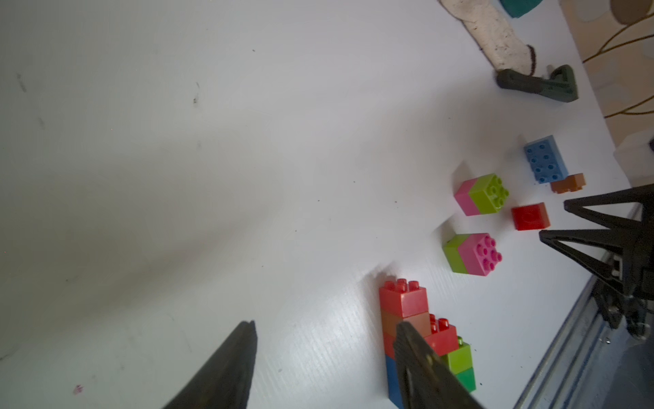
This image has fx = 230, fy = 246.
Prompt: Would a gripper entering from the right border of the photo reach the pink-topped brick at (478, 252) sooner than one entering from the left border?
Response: yes

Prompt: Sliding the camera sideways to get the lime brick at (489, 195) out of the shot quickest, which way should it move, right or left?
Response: left

